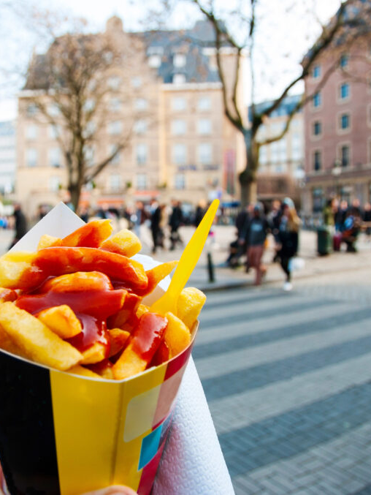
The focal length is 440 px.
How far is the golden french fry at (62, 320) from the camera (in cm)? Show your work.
Endpoints: (50, 307), (71, 338)
Physical size ≈ 6.1 cm
Size in pixels = √((71 − 50)² + (338 − 307)²) = 37 px
Depth = focal length × physical size ÷ size in pixels = 440 × 6.1 ÷ 37 = 72.5 cm
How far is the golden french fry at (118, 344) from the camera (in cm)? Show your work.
Endpoints: (115, 328), (115, 356)
Physical size ≈ 5.1 cm
Size in pixels = 356 − 328 = 28 px
Depth = focal length × physical size ÷ size in pixels = 440 × 5.1 ÷ 28 = 80.1 cm
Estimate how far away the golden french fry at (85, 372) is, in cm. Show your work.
Endpoints: (67, 369), (101, 376)
Physical size ≈ 5.6 cm
Size in pixels = √((101 − 67)² + (376 − 369)²) = 35 px
Depth = focal length × physical size ÷ size in pixels = 440 × 5.6 ÷ 35 = 70.4 cm
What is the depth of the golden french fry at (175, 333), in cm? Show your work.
Endpoints: (172, 313), (168, 359)
Physical size ≈ 8.6 cm
Size in pixels = √((172 − 168)² + (359 − 313)²) = 46 px
Depth = focal length × physical size ÷ size in pixels = 440 × 8.6 ÷ 46 = 82.3 cm
